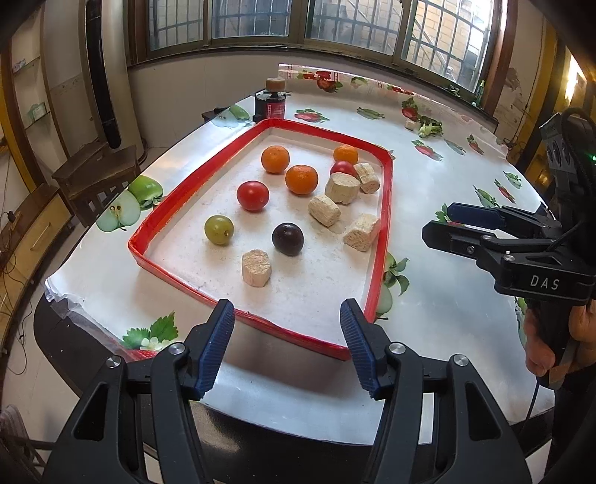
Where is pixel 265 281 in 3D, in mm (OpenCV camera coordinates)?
(-16, 29, 181)

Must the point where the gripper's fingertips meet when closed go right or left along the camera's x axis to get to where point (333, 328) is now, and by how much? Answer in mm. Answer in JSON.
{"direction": "right", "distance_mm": 37}

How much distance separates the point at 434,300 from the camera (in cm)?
18.7

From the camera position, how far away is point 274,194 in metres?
0.257

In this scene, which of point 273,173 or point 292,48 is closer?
point 273,173

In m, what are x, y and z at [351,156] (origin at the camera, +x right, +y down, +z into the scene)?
(0.089, -0.120, 0.288)

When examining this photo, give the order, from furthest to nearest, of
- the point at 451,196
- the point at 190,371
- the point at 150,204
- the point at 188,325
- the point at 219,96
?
the point at 219,96 → the point at 451,196 → the point at 150,204 → the point at 188,325 → the point at 190,371

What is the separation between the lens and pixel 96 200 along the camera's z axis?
0.936 m

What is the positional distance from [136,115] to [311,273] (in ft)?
7.303

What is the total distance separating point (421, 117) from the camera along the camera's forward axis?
539 mm

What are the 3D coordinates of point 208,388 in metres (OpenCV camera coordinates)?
(-0.029, 0.053, 0.069)

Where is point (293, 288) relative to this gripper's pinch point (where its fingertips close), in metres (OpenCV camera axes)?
(0.006, 0.002, 0.056)

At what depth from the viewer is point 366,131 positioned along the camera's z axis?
0.415 meters

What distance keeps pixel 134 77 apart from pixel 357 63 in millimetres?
1711

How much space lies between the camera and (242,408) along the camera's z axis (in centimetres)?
11.9

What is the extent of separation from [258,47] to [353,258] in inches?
58.83

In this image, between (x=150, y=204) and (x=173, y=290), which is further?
(x=150, y=204)

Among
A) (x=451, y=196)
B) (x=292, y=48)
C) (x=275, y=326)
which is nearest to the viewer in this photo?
(x=275, y=326)

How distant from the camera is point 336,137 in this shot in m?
0.326

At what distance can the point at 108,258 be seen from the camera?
179 millimetres

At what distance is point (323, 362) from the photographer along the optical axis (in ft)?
0.488

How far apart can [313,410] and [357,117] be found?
22.03 inches

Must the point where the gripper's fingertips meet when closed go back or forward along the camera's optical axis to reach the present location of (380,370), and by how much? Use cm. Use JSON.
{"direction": "back", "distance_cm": 6.4}

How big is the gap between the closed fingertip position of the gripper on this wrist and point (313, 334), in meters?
0.051

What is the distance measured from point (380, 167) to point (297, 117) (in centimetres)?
22.4

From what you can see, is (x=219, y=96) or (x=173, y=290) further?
(x=219, y=96)

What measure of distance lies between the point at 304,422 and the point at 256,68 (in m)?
1.612
